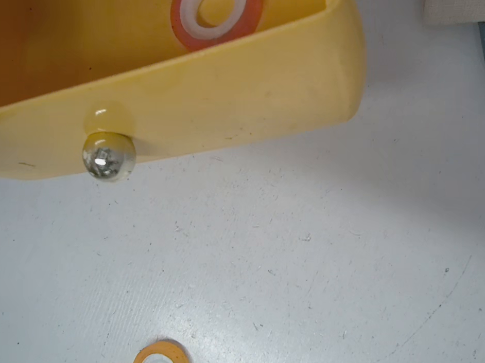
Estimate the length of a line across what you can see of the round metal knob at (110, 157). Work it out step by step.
Real size: about 2.2 cm
Edges: (82, 157), (135, 157)
Size in pixels = 135 - 82 = 53 px
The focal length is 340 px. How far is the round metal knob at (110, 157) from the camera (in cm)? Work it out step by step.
Distance = focal length * real size / size in pixels = 340 * 2.2 / 53 = 14.1 cm
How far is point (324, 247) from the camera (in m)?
0.253
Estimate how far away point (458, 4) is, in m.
0.227
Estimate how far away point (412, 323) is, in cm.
22.9
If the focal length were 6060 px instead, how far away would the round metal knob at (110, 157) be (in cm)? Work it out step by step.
Distance = focal length * real size / size in pixels = 6060 * 2.2 / 53 = 251.5 cm
